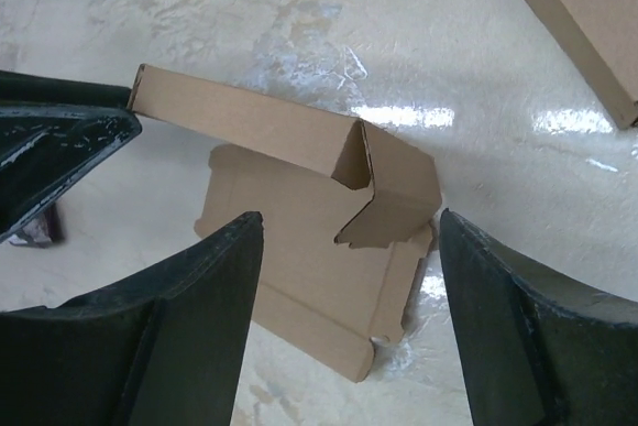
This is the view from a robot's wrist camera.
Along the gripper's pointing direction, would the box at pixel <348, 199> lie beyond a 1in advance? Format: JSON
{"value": true}

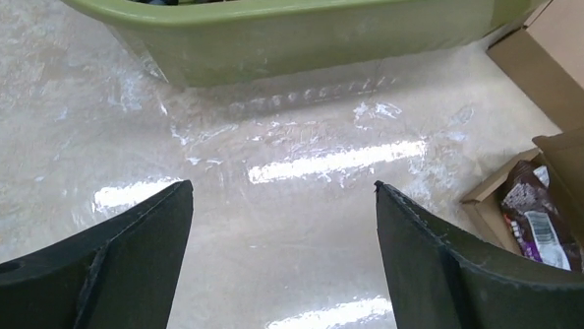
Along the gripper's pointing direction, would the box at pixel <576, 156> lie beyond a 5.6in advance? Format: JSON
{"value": false}

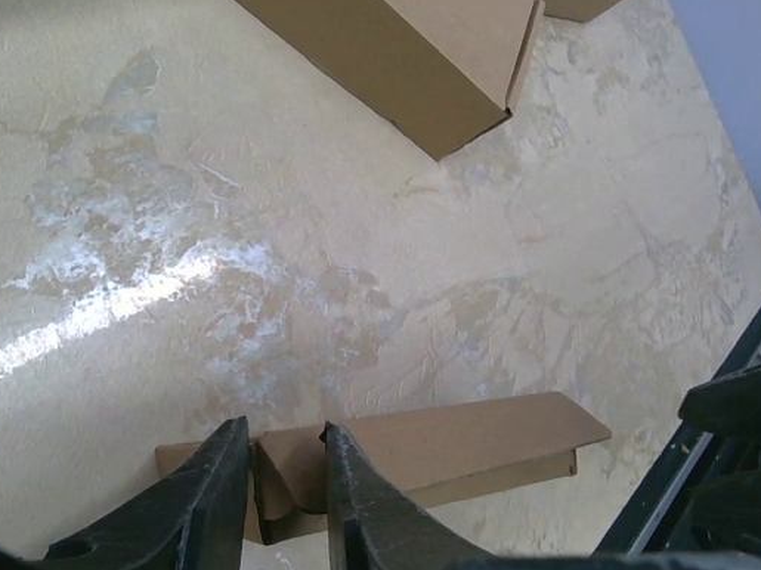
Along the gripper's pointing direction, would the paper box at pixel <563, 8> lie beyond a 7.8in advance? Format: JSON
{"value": true}

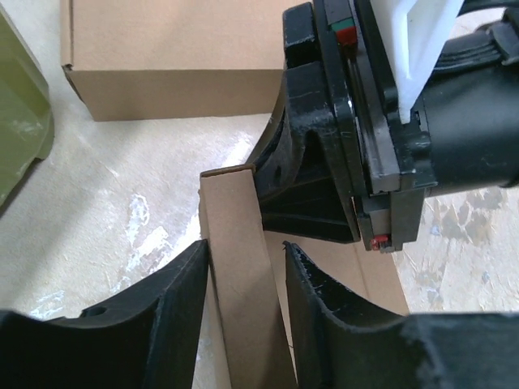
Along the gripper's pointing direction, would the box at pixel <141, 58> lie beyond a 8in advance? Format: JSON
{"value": false}

